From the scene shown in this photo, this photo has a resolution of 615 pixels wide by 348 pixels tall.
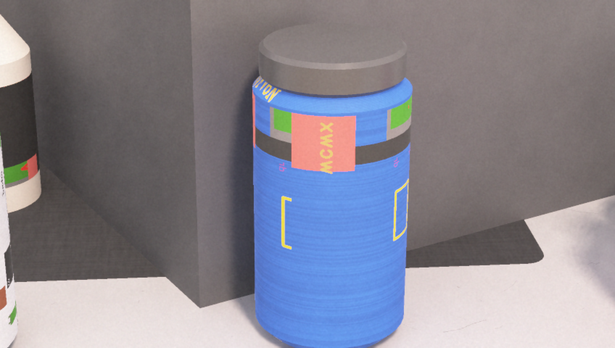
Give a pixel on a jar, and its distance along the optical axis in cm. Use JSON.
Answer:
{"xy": [331, 184], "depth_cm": 54.4}

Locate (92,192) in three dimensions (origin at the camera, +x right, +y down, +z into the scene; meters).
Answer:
(-0.120, 0.010, 0.721)

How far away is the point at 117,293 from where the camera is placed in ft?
2.080

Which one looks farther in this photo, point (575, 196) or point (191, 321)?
point (575, 196)

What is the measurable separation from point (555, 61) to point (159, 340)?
0.261 meters

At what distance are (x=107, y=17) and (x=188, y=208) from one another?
113 millimetres

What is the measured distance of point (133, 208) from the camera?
67.1 centimetres

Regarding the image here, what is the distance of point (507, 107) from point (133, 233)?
20.8 centimetres

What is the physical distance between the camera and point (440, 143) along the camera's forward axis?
2.185 ft

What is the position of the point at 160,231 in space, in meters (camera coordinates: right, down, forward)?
(-0.073, 0.029, 0.645)

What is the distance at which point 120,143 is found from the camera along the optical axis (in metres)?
0.669

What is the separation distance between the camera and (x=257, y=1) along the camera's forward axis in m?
0.580

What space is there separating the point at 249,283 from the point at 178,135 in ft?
0.274

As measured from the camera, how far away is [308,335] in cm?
57.4

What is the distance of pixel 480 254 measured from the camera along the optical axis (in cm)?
67.5

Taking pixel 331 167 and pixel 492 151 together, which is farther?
pixel 492 151

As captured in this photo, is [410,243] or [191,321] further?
[410,243]

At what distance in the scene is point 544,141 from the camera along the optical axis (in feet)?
2.312
